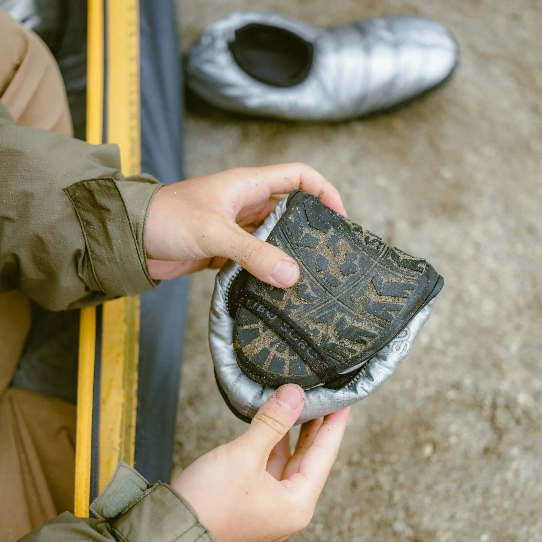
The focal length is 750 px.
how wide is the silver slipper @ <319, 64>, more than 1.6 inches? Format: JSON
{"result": true}

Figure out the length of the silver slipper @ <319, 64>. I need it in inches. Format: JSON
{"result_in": 10.6}

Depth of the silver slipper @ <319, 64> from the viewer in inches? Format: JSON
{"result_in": 29.4}

